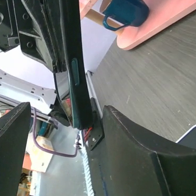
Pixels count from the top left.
Q1. The blue mug at pixel (124, 8): how far in front of the fingers, along the direction the hand points in inches?
A1. approximately 15.4 inches

Q2. I need to center on the blue mug at pixel (124, 8). Shift left or right?
A2. right

